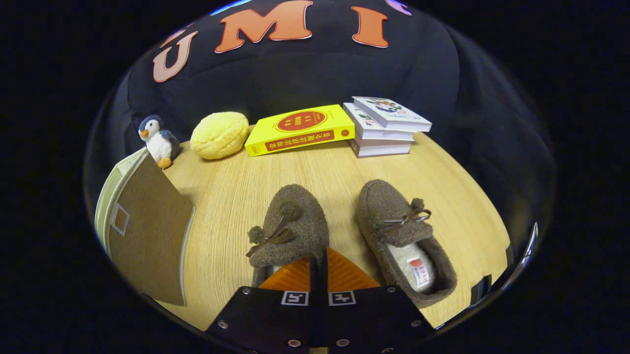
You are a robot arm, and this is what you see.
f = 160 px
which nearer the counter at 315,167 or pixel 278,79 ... The counter at 315,167.
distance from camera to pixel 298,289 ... 77 millimetres.
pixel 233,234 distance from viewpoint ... 224 millimetres.
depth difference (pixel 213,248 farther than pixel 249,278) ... 30 millimetres.
